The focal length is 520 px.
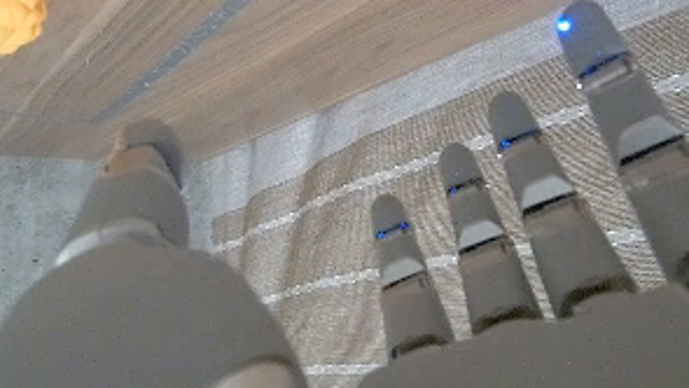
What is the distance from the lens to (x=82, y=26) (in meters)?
0.421

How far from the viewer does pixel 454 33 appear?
1.647 ft

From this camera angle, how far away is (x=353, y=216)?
0.668 meters

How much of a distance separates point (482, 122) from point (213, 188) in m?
0.577

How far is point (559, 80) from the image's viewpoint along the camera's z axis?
468mm

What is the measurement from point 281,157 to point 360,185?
0.185 meters

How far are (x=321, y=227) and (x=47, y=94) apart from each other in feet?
1.169

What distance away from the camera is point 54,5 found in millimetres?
387

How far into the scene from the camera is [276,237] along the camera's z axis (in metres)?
0.800

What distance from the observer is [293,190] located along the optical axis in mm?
767

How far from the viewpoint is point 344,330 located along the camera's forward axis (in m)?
0.675

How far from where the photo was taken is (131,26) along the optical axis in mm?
428

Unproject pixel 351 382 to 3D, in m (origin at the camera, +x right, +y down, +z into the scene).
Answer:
(0.009, 0.223, 0.663)

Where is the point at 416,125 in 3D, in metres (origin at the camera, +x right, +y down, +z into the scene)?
(0.083, -0.072, 0.591)

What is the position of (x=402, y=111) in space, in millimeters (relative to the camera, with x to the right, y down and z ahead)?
(68, -89, 606)
